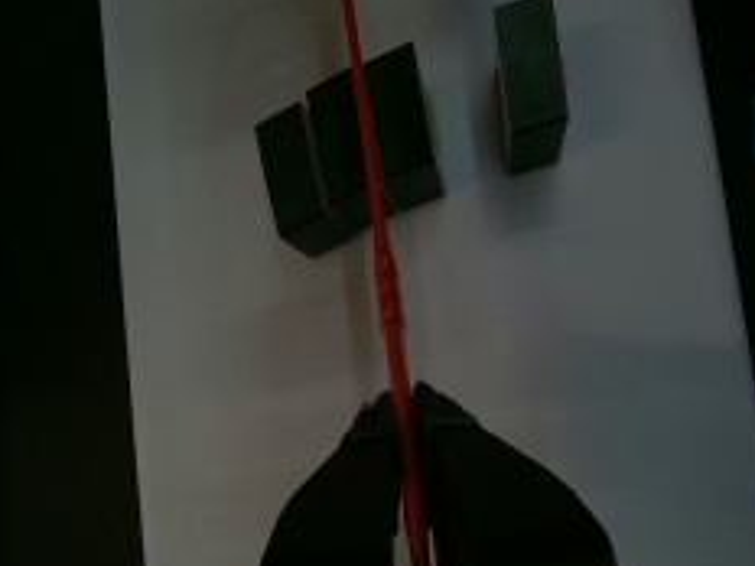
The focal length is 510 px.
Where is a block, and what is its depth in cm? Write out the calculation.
Position in the image: (528, 66)
Edge pixels: (500, 86), (565, 79)
Apparent size = √((565 − 500)² + (86 − 79)²) = 65 px
Physical size ≈ 2.1 cm
Distance from the camera = focal length × physical size ÷ apparent size = 510 × 2.1 ÷ 65 = 16.5 cm
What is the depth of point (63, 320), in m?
0.250
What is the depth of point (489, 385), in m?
0.201
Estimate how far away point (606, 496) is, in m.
0.188
